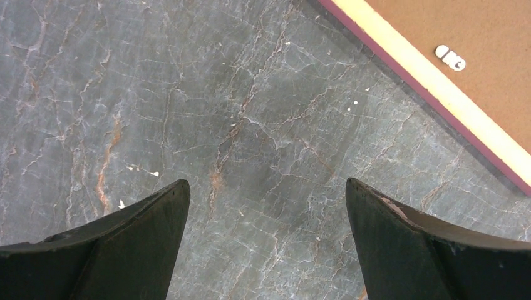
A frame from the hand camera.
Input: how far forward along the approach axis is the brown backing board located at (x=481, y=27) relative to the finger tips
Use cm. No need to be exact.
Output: About 11 centimetres.
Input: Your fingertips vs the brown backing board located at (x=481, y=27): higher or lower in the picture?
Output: Lower.
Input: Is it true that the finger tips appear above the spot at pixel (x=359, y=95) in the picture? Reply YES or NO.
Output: NO.
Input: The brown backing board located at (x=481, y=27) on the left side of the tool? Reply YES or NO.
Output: NO.
